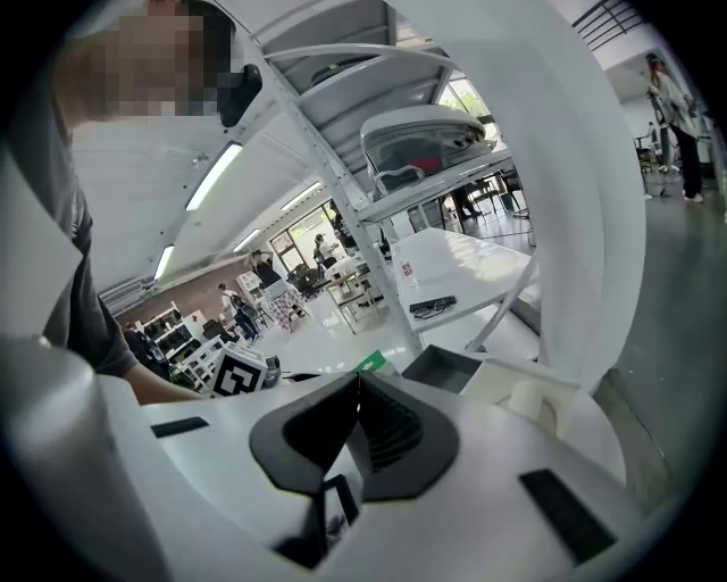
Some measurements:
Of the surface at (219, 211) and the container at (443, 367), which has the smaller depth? The closer one is the container at (443, 367).
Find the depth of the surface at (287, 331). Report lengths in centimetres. About 330 cm from the camera.
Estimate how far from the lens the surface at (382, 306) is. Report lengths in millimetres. I'd estimate 2409 mm.
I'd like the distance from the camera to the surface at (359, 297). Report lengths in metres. Looks like 1.98 m.
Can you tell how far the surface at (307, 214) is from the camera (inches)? 154 in or so.
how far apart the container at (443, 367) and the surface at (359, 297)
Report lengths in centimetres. That's roughly 168 cm.
